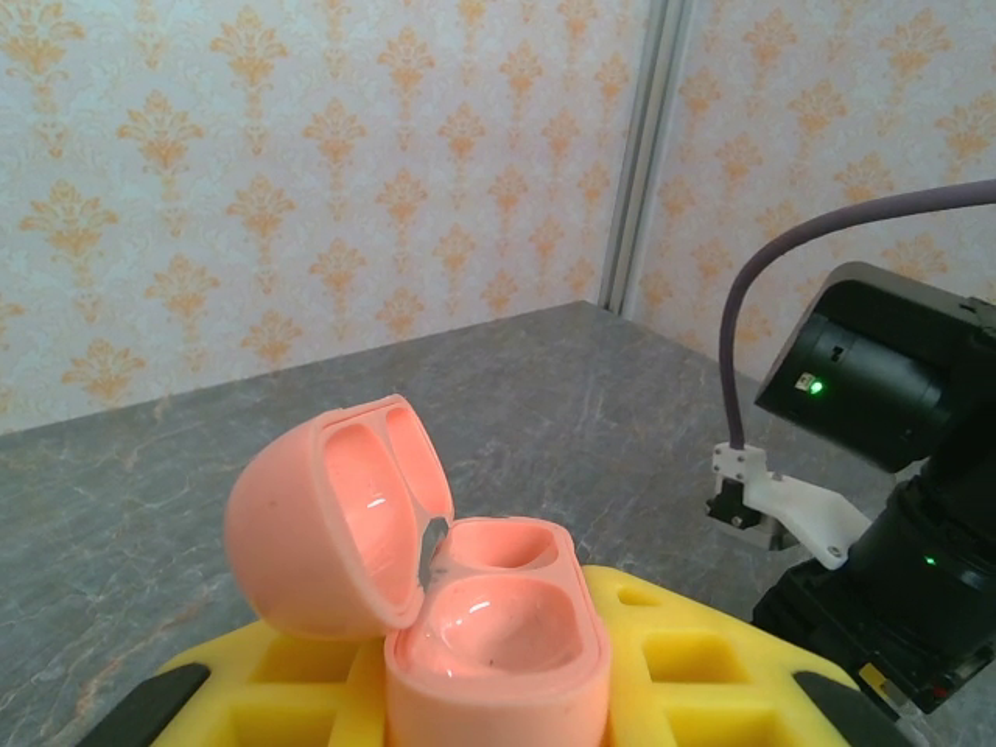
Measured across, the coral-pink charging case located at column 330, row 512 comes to 0.023 m.
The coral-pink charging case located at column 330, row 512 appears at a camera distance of 0.060 m.
